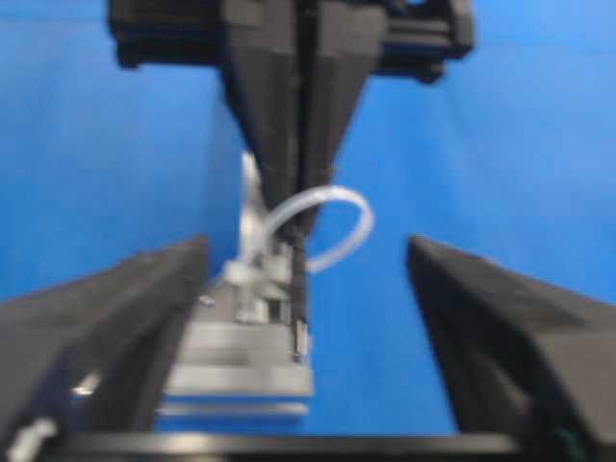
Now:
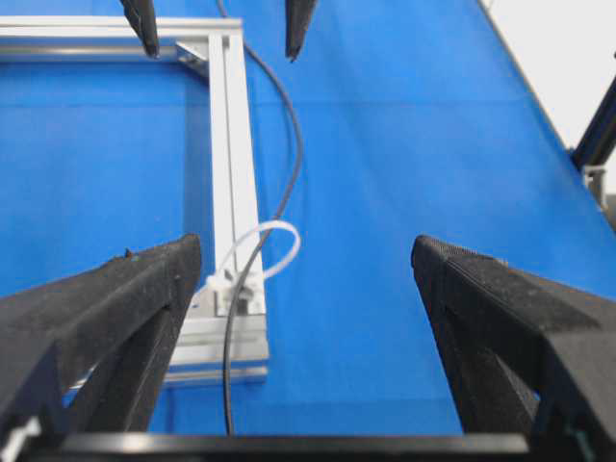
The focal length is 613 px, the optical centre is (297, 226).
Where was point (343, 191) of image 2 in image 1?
[421, 153]
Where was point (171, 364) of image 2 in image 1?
[165, 392]
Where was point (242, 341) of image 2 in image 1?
[273, 362]
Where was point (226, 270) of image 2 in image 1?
[255, 256]
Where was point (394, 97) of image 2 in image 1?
[489, 38]
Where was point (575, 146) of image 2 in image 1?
out of view
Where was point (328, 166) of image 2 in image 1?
[402, 119]
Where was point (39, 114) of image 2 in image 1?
[29, 30]
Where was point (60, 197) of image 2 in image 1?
[41, 138]
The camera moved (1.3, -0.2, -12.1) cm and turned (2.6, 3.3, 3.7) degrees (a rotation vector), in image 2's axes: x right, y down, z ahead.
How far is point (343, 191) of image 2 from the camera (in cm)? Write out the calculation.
Match in image 1: (421, 153)
Lens distortion: small
Corrected for the turn = (421, 153) rotated by (-2.6, -3.3, -3.7) degrees = (380, 175)
Disparity in x = 380 - 343 = 37 px
Pixels from centre = 380 - 297 = 83 px
Depth = (focal length * move right - pixels from centre * move ahead) / disparity = (613 * 1.3 - 83 * (-12.1)) / 37 = (796.9 - (-1004.3)) / 37 = 1801.2 / 37 = 48.7 cm
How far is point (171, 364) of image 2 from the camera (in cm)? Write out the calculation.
Match in image 1: (165, 392)
Lens distortion: small
Corrected for the turn = (165, 392) rotated by (-2.6, -3.3, -3.7) degrees = (138, 434)
Disparity in y = 434 - 364 = 70 px
Pixels from centre = 434 - 226 = 208 px
Depth = (focal length * move down - pixels from centre * move ahead) / disparity = (613 * (-0.2) - 208 * (-12.1)) / 70 = (-122.6 - (-2516.8)) / 70 = 2394.2 / 70 = 34.2 cm
